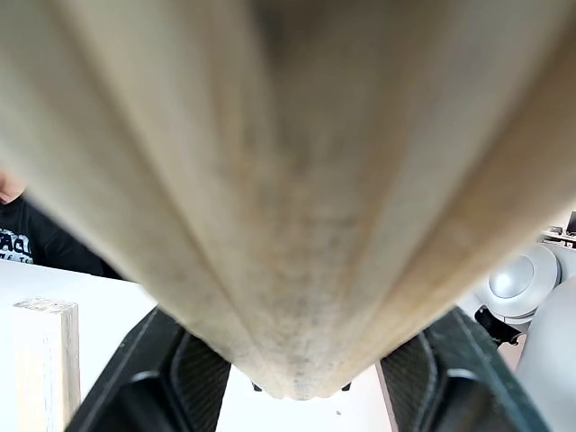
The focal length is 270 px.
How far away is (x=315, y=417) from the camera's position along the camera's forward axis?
1.319ft

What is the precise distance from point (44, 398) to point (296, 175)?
0.26 metres

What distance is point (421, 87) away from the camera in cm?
3.3

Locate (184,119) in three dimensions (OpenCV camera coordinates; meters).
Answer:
(-0.014, -0.015, 0.035)

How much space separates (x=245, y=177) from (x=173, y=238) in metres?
0.02

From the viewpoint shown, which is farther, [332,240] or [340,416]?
[340,416]

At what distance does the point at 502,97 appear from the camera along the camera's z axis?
3.6 cm

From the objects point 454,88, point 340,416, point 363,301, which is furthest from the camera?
point 340,416

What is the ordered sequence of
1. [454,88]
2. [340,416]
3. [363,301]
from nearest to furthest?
[454,88]
[363,301]
[340,416]

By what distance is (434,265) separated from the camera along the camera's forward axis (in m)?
0.05

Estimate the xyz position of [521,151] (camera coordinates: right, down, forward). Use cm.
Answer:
(3.3, -1.2, 3.9)

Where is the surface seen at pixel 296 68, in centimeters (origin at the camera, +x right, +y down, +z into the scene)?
(0.0, -2.5, 4.2)

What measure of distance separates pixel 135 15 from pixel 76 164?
26 millimetres

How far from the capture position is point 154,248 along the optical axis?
0.05 meters

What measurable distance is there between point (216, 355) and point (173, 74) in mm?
60

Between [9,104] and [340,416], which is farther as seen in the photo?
[340,416]

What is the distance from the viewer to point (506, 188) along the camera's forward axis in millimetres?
42

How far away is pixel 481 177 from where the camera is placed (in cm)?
4.2

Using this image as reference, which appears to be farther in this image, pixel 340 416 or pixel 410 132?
pixel 340 416

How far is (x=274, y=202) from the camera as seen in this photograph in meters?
0.04

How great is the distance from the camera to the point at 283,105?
0.119 ft

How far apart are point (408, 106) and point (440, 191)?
15 mm
